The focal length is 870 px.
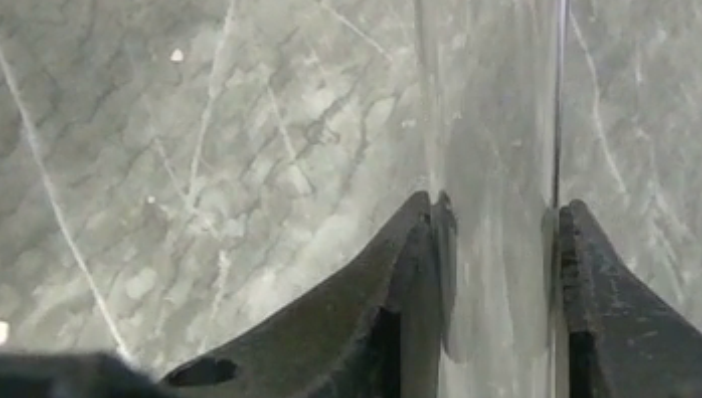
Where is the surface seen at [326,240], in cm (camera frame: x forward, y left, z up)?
(31.3, 0.7, -1.4)

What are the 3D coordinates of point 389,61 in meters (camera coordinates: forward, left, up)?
(0.336, -0.015, 0.053)

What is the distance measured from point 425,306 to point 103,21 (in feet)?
0.657

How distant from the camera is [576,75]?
0.380m

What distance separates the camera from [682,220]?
39.8 centimetres

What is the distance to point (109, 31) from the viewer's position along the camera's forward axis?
0.291 metres

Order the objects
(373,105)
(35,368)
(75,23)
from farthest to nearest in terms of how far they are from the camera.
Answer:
(373,105)
(75,23)
(35,368)

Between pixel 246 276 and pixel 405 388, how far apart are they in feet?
0.630

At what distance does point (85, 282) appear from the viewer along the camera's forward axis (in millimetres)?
277

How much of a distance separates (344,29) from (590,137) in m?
0.124

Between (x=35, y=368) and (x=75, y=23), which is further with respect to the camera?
(x=75, y=23)

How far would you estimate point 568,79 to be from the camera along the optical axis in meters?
0.376

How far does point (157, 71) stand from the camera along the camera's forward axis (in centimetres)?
29.6

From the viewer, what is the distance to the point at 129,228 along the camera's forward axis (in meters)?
0.285

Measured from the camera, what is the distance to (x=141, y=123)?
0.291 meters

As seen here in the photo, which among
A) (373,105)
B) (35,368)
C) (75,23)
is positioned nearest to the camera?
(35,368)

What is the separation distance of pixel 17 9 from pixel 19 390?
0.262m

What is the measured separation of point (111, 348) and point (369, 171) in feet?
0.338

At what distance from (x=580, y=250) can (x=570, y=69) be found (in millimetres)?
281

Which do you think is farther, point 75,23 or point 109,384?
point 75,23

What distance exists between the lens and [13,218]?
271 millimetres

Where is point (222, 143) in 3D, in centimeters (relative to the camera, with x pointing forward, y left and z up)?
(30.2, 4.0, 1.9)
